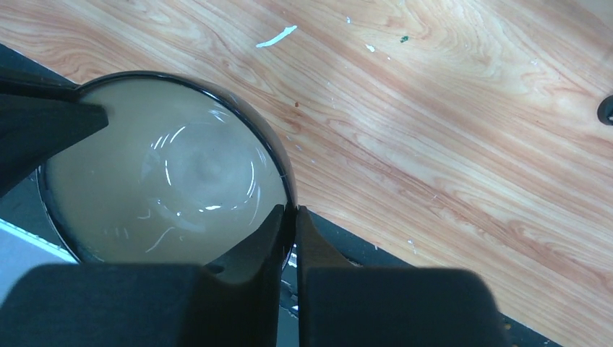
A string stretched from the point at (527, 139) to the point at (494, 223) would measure 2.9 inches.
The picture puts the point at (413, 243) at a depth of 10.7 inches.
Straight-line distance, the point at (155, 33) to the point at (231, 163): 5.7 inches.
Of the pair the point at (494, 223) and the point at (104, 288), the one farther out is the point at (494, 223).
